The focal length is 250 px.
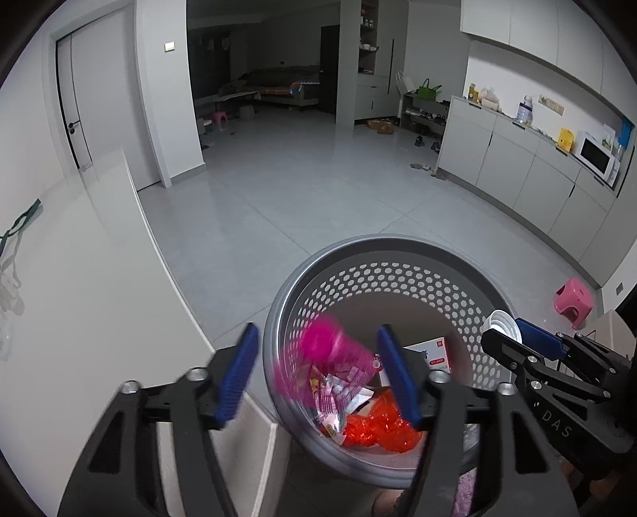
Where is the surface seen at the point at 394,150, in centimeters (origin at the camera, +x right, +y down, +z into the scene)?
(88.1, -135.1, 251.3)

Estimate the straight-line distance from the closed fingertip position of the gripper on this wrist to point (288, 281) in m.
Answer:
0.106

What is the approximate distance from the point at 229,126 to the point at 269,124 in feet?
2.315

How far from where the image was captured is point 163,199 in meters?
1.721

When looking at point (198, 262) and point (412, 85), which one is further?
point (412, 85)

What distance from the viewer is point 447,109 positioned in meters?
2.711

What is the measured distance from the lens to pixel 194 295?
108.3cm

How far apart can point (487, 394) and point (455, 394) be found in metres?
0.018

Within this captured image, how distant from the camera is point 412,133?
10.366 feet

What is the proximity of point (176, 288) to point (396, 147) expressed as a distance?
2.974 meters

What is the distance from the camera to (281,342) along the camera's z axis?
0.191 m

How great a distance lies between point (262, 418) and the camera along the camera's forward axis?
0.129 metres

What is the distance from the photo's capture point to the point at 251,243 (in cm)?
134.4

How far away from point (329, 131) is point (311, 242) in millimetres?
2264

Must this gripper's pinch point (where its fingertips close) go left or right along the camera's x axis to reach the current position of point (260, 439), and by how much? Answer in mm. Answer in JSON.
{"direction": "left", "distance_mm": 36}

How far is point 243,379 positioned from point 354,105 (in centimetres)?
357.1

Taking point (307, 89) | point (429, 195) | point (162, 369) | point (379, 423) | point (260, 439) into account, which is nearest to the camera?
point (260, 439)

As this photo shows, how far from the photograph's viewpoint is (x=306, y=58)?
3.602m

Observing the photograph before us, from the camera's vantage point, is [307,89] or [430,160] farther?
[307,89]

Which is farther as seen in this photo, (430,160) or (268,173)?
(430,160)

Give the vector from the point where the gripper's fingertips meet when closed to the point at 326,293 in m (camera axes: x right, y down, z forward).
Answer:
(0.009, -0.003, 0.160)

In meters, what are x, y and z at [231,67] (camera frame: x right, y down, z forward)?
(-2.464, -5.636, 4.846)

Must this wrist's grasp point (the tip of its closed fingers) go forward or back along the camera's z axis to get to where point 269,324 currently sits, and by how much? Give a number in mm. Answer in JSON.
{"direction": "forward", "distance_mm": 67}

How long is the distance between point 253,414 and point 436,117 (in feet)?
13.093

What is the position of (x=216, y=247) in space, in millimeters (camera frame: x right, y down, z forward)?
(-587, -111, 1320)

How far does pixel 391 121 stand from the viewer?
3401 mm

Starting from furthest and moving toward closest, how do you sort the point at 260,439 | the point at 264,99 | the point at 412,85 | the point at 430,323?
1. the point at 264,99
2. the point at 412,85
3. the point at 430,323
4. the point at 260,439
